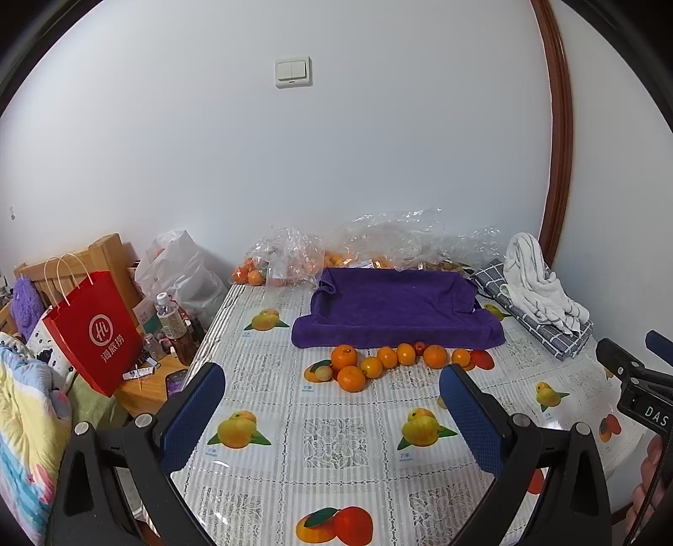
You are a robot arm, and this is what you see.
- farther-by the spot at pixel (312, 281) vs the spot at pixel (400, 333): 14.8cm.
- the spot at pixel (123, 187) distance to camera: 59.0cm.
- the spot at pixel (243, 135) depth (from camera): 54.4cm.
- farther object (the spot at pixel (446, 445) | the spot at pixel (427, 328)): The spot at pixel (427, 328).
- the spot at pixel (526, 367) depth value: 35.9cm.
